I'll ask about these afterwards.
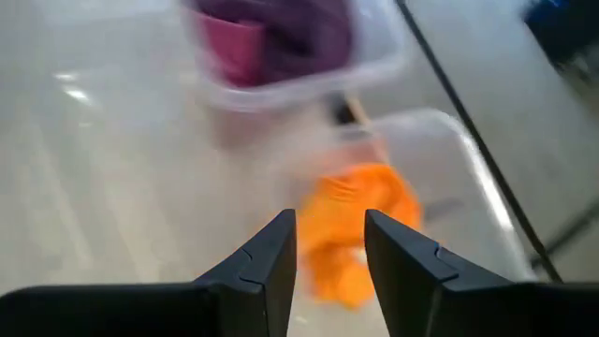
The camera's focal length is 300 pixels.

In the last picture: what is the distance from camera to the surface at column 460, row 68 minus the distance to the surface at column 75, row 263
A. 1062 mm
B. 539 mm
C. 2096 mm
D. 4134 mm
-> A
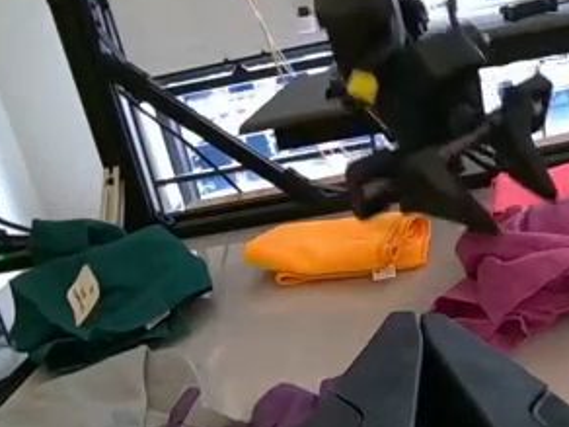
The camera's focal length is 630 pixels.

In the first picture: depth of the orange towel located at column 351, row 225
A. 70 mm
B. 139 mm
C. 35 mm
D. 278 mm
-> D
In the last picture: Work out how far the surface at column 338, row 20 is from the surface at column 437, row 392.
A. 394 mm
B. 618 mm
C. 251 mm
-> A
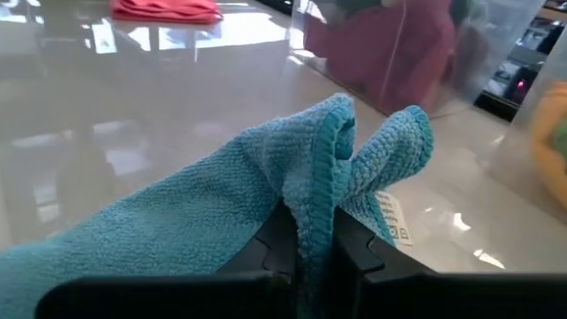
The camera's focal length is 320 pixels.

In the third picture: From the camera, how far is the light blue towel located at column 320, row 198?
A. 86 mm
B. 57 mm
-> A
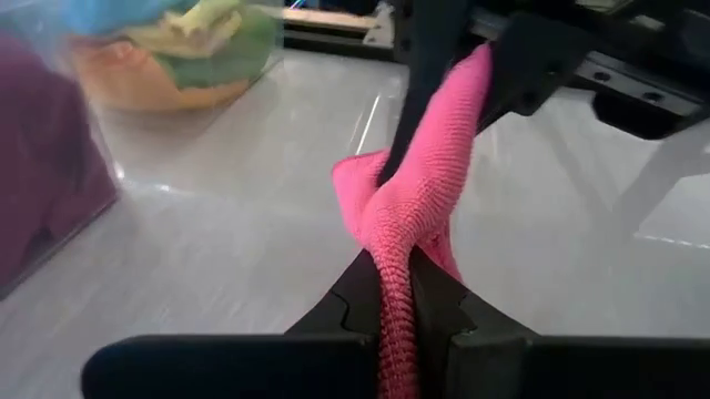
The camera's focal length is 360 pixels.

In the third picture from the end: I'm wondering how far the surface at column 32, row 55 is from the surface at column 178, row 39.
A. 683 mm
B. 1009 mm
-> A
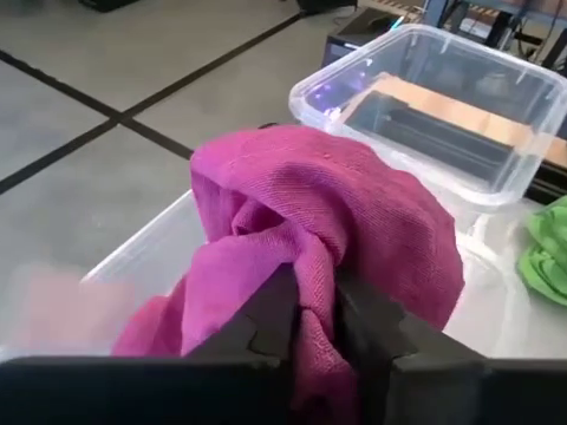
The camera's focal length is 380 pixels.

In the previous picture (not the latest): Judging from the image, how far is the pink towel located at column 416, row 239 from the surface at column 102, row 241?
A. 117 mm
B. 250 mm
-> B
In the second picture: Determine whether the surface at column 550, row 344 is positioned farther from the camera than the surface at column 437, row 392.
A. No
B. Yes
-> B
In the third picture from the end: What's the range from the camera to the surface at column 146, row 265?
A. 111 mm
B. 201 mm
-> A
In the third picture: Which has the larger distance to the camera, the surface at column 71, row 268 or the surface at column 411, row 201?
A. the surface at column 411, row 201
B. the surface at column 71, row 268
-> A
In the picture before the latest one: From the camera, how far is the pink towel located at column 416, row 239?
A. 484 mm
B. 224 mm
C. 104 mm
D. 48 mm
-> C
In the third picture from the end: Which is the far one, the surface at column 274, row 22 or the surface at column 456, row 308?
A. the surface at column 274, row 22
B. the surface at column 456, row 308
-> A
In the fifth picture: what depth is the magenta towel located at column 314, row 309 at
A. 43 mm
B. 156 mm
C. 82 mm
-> C
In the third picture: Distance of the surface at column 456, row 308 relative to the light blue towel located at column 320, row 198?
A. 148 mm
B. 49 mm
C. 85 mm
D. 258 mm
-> B
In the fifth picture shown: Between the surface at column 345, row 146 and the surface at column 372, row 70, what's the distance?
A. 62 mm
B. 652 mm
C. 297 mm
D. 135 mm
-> C
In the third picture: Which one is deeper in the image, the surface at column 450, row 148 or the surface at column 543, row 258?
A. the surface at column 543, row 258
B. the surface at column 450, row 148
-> B
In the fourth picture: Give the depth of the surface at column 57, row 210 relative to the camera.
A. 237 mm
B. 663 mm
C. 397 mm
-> A
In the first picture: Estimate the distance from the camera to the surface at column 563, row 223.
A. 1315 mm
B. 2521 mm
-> A
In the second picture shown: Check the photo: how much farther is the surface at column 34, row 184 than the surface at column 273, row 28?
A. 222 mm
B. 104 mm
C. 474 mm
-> C
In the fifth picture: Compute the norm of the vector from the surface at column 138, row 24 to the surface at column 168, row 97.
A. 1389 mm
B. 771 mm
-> B
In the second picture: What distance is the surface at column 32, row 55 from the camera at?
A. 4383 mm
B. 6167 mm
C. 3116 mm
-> C
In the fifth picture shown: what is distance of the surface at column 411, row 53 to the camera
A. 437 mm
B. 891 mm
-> A
